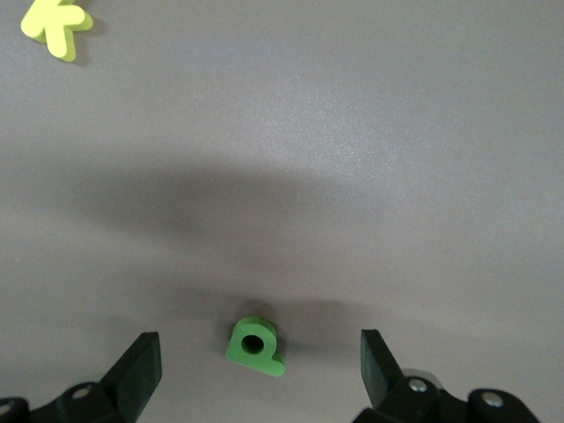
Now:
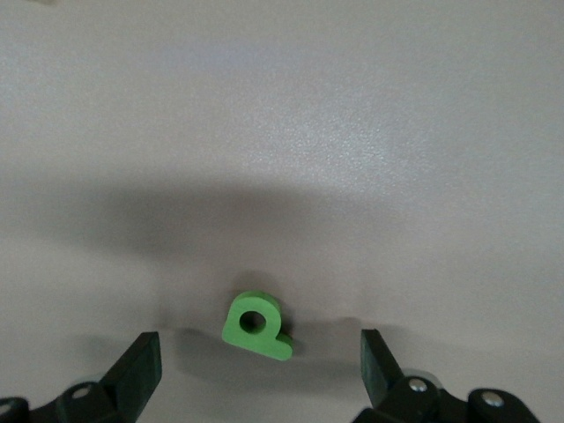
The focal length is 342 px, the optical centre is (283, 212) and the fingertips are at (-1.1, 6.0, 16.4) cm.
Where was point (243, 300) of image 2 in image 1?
[245, 325]
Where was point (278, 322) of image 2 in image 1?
[274, 344]
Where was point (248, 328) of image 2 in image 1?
[248, 349]
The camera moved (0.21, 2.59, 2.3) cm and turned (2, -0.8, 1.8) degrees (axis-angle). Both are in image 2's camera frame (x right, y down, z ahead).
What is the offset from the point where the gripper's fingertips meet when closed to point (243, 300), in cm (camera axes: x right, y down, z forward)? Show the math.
Match in image 1: (245, 325)
Lens distortion: small
Without the rotation = (245, 325) rotated by (-2, 0.8, -1.8) degrees = (253, 339)
Parallax in y = 339 − 300 = 39 px
Pixels from centre = 339 − 212 = 127 px
Depth = (focal length × move down − pixels from centre × move ahead) / parallax = (342 × 2.59 − 127 × 2.3) / 39 = (885.78 − 292.1) / 39 = 593.68 / 39 = 15.2 cm
Right of the camera = (x − centre x) × depth / focal length = (243 − 283) × 15.2 / 342 = -1.8 cm
Down from the camera = (y − centre y) × depth / focal length = (300 − 212) × 15.2 / 342 = 3.9 cm
From the fingertips = (right, down, depth) − fingertips = (-1.8, 3.9, 15.2) − (-1.1, 6.0, 16.4) = (-0.7, -2.1, -1.2) cm
Between the fingers? no
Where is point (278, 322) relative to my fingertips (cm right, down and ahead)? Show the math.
Match in image 1: (274, 344)
Lens distortion: small
Without the rotation = (274, 344) rotated by (-2, 0.8, -1.8) degrees = (283, 358)
Parallax in y = 358 − 322 = 36 px
Pixels from centre = 358 − 212 = 146 px
Depth = (focal length × move down − pixels from centre × move ahead) / parallax = (342 × 2.59 − 146 × 2.3) / 36 = (885.78 − 335.8) / 36 = 549.98 / 36 = 15.3 cm
Right of the camera = (x − centre x) × depth / focal length = (278 − 283) × 15.3 / 342 = -0.2 cm
Down from the camera = (y − centre y) × depth / focal length = (322 − 212) × 15.3 / 342 = 4.9 cm
From the fingertips = (right, down, depth) − fingertips = (-0.2, 4.9, 15.3) − (-1.1, 6.0, 16.4) = (0.9, -1.1, -1.1) cm
Between the fingers? maybe
